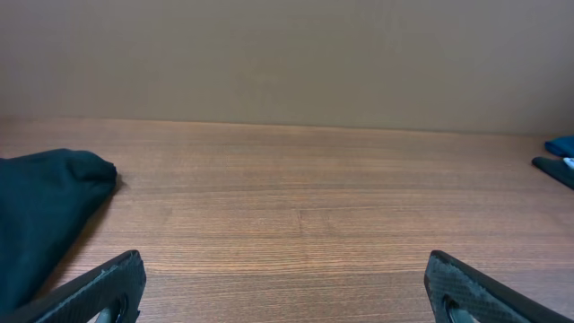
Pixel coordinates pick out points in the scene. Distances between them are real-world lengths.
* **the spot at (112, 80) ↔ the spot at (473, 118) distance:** 76.5 centimeters.
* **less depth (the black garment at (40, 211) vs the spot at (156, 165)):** The black garment at (40, 211).
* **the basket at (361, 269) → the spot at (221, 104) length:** Not found.
